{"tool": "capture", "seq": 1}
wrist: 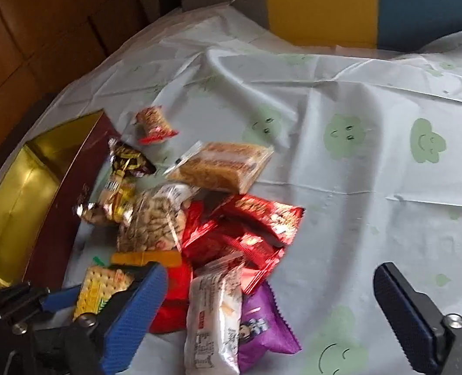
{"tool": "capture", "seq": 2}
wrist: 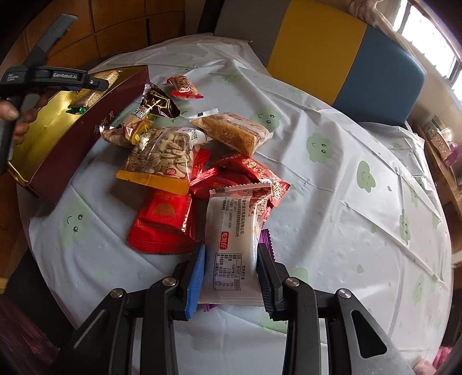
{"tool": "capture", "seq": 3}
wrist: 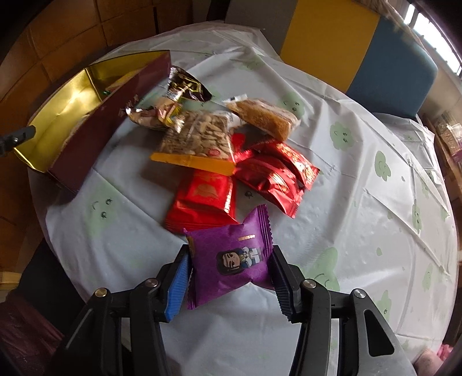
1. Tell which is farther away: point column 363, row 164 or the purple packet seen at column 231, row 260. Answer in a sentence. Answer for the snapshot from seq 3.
Comparing point column 363, row 164 with the purple packet seen at column 231, row 260, the object at greater depth is point column 363, row 164.
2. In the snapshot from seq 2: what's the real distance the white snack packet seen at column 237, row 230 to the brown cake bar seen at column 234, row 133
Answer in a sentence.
The segment joining the white snack packet seen at column 237, row 230 and the brown cake bar seen at column 234, row 133 has a length of 10.6 centimetres.
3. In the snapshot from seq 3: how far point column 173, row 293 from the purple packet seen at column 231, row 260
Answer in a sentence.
The direct distance between point column 173, row 293 and the purple packet seen at column 231, row 260 works out to 3.8 centimetres.
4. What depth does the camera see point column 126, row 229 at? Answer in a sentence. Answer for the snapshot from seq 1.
From where the picture was taken, point column 126, row 229 is about 23.0 centimetres away.
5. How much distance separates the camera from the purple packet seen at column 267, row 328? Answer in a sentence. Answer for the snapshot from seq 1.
The purple packet seen at column 267, row 328 sits 15.2 centimetres from the camera.
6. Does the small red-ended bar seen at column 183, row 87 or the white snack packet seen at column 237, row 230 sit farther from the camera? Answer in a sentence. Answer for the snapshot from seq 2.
As for the small red-ended bar seen at column 183, row 87 and the white snack packet seen at column 237, row 230, the farther away is the small red-ended bar.
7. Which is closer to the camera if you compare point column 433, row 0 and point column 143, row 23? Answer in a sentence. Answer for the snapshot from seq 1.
In the depth comparison of point column 433, row 0 and point column 143, row 23, the closer one is point column 433, row 0.
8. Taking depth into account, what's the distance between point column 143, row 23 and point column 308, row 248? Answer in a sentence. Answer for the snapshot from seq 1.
The distance of point column 143, row 23 from point column 308, row 248 is about 158.2 centimetres.
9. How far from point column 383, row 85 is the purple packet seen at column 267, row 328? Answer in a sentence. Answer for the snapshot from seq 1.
A straight line from the purple packet seen at column 267, row 328 to point column 383, row 85 would be 30.8 centimetres long.
